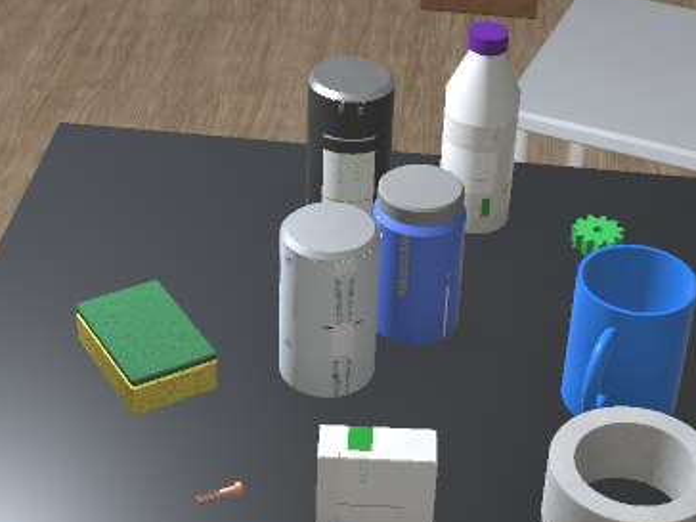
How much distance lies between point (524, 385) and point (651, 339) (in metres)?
0.118

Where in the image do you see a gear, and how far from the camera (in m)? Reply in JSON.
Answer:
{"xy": [595, 234], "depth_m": 1.260}

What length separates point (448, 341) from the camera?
1.166m

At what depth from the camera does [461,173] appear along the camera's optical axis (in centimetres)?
125.1

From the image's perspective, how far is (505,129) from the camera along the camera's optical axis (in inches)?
48.41

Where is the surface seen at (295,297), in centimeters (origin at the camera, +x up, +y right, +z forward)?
(-2.4, -3.4, 106.7)

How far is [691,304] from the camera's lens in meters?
1.047

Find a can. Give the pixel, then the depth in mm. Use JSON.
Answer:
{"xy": [348, 130], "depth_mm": 1221}

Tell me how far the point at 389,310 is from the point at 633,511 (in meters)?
0.257

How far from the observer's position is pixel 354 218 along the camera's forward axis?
1072 mm

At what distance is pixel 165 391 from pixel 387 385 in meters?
0.152

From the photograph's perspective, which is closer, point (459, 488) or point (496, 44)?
point (459, 488)

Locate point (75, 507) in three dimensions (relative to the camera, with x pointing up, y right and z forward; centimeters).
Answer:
(-15.3, -16.9, 102.0)

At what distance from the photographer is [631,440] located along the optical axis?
3.395ft

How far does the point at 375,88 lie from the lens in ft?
3.983

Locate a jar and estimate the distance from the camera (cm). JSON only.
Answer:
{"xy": [419, 253], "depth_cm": 110.7}

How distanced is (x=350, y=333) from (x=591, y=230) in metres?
0.274

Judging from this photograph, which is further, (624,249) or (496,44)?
(496,44)

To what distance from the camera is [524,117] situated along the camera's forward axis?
7.188 ft
